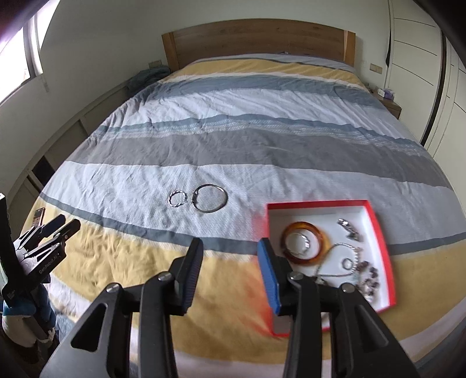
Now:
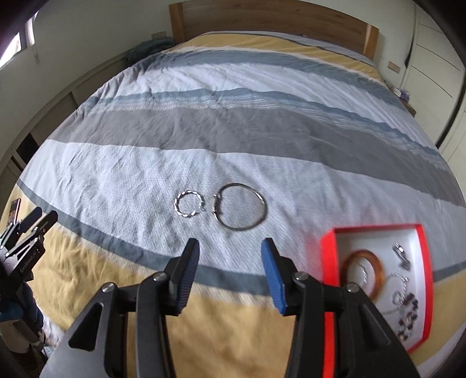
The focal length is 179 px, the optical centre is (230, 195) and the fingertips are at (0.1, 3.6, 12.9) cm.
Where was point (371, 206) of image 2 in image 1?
[315, 192]
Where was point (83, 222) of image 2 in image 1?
[105, 217]
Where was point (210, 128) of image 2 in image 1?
[194, 149]
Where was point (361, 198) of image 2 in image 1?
[306, 186]
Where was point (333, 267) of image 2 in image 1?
[266, 230]
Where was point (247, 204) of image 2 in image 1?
[214, 196]
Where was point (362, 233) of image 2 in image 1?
[298, 209]
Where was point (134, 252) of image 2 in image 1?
[141, 231]
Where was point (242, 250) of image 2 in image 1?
[208, 223]
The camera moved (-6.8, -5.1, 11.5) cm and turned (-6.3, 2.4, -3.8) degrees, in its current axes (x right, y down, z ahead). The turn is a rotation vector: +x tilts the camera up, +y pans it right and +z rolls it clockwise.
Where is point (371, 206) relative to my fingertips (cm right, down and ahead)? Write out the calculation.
Match in image 1: (315, 192)
Lens distortion: too large to triangulate
Estimated depth ≈ 22.2 cm
Right of the camera ≈ 22.6 cm
Down from the camera ≈ 1.8 cm
From the fingertips = (right, down, depth) - fingertips = (22.6, 1.8, 22.2) - (0.1, 3.6, 12.9) = (22.5, -1.8, 9.3) cm
Would closing now pinch that exact spot? no
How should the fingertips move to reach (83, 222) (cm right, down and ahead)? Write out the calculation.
Match in image 1: (105, 217)
Lens distortion: too large to triangulate
Estimated depth ≈ 21.8 cm
Right of the camera ≈ -24.2 cm
Down from the camera ≈ 4.4 cm
From the fingertips = (right, down, depth) - fingertips = (-24.2, 4.4, 21.8) - (0.1, 3.6, 12.9) = (-24.3, 0.8, 8.9) cm
Would closing now pinch that exact spot? no
